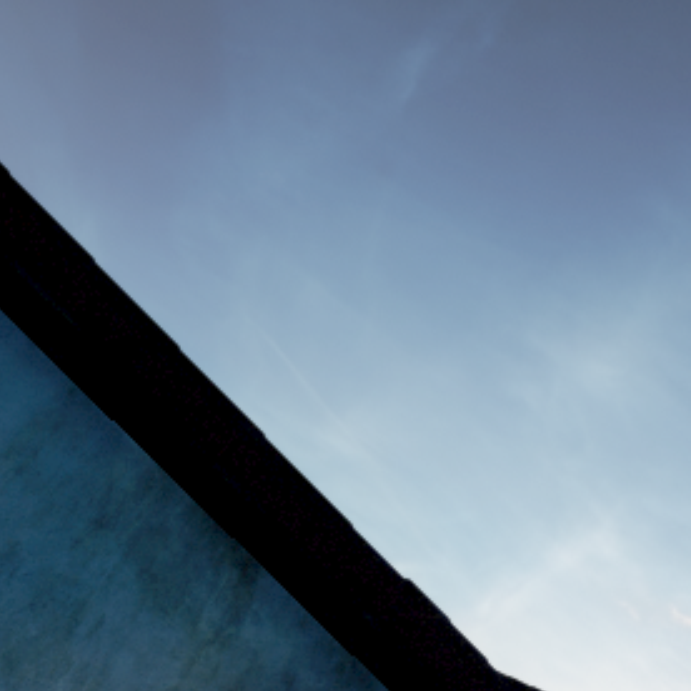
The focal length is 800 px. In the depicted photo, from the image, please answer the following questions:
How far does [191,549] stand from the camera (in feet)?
7.88

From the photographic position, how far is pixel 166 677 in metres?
2.35

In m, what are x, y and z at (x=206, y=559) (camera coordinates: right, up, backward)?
(-0.42, -0.60, -2.43)

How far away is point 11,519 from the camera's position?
2.07 metres

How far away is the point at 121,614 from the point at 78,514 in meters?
0.30

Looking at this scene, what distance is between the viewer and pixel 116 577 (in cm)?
226

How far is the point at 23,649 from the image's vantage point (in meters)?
2.10

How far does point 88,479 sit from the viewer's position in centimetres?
220

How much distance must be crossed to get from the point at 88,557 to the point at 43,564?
0.13 metres

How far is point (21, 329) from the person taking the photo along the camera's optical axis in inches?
81.0

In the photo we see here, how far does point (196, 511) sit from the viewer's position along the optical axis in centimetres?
241

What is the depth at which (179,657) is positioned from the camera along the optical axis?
2377 mm

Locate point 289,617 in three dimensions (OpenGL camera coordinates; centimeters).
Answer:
(-20, -79, -261)

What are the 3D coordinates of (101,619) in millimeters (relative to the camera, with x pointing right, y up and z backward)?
(-670, -723, -2230)
